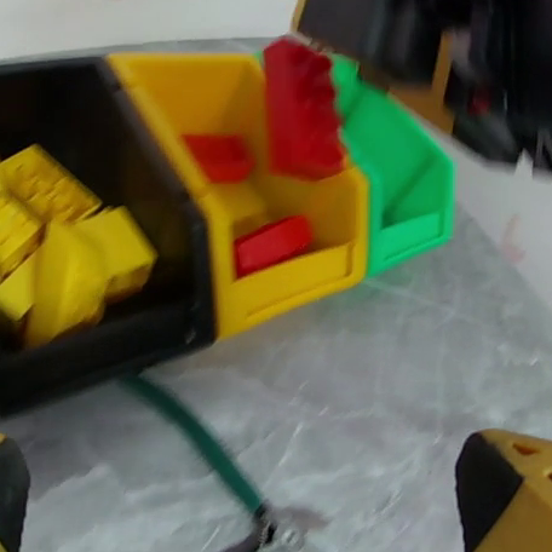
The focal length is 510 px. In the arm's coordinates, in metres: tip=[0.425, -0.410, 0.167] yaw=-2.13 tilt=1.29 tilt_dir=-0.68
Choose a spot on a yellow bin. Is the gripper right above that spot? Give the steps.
Yellow bin: pixel (283, 286)
Going straight down, the gripper lands at: (123, 545)
Gap right in the image ≈ 0.068 m
Gap up in the image ≈ 0.144 m
Image right, in the arm's axes = (cos(yaw), sin(yaw)) = (cos(-2.13), sin(-2.13)) = (-0.531, -0.848)
Image up, in the arm's axes = (-sin(yaw), cos(yaw)) = (0.848, -0.531)
Move = gap right × image right + gap up × image up = 0.068 × (-0.531, -0.848) + 0.144 × (0.848, -0.531) = (0.086, -0.134) m
Goal = tip + move = (0.425, -0.410) + (0.086, -0.134) = (0.511, -0.544) m
Length of the move = √(0.086² + (-0.134)²) = 0.159 m
Lined up (within 0.02 m)? 0.159 ≥ 0.02, so no
